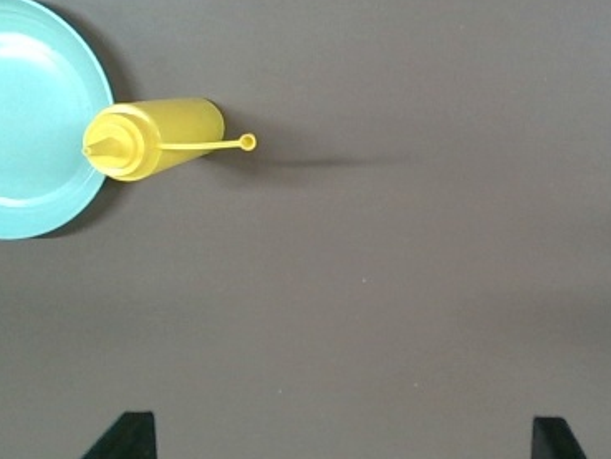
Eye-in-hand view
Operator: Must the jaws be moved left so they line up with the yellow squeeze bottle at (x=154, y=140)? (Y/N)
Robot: Y
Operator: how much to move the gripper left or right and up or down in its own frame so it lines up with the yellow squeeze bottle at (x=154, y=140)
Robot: left: 0.133 meters, up: 0.068 meters
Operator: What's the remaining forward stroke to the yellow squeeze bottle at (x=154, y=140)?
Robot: ~0.240 meters
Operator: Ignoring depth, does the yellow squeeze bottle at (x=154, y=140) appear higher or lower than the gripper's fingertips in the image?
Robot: higher
